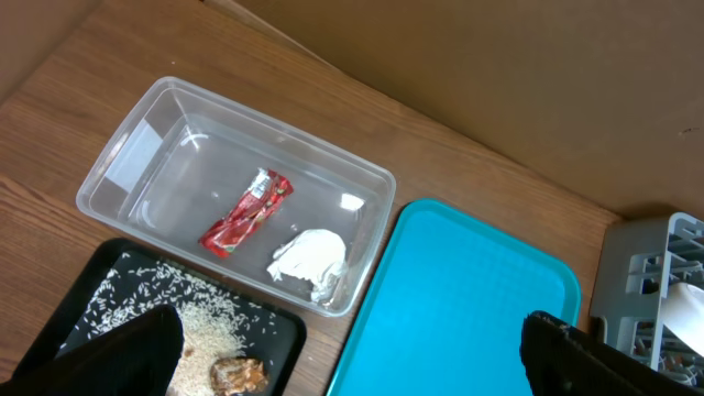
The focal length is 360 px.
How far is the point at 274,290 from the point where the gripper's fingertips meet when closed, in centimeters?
30.9

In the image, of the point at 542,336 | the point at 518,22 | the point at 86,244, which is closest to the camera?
the point at 542,336

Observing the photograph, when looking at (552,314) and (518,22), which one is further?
(552,314)

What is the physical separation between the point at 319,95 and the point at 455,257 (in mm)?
332

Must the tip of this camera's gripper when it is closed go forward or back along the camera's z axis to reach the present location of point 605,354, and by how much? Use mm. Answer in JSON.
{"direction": "back", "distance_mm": 27}

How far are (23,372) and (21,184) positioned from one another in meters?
0.231

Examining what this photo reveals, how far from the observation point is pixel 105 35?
1.767 feet

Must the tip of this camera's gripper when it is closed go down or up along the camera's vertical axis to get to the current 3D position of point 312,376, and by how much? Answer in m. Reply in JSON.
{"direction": "down", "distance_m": 0.195}

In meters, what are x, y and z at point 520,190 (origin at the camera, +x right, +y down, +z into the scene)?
(0.279, -0.014, 0.595)

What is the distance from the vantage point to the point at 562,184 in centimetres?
60.6

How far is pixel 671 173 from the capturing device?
47.9cm

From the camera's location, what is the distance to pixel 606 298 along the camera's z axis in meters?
0.540

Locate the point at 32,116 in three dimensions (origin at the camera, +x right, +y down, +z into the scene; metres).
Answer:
(-0.441, -0.114, 0.486)

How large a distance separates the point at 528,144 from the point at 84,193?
23.33 inches

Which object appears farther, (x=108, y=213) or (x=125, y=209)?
(x=125, y=209)

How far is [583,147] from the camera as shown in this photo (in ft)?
1.673

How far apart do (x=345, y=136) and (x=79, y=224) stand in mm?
381

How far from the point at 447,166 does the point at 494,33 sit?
218mm

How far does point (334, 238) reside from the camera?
1.567ft

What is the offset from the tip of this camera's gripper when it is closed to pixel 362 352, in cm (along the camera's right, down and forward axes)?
(1.3, 17.0, 37.9)

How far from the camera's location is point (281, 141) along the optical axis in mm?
484

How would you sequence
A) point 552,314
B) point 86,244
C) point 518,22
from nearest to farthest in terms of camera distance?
point 518,22 → point 86,244 → point 552,314

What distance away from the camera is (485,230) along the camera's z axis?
0.547m

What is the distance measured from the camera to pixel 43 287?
1.411 feet

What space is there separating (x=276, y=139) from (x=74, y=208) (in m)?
0.278

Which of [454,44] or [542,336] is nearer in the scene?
[542,336]

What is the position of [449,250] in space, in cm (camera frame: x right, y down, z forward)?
(14.4, 7.7, 53.7)
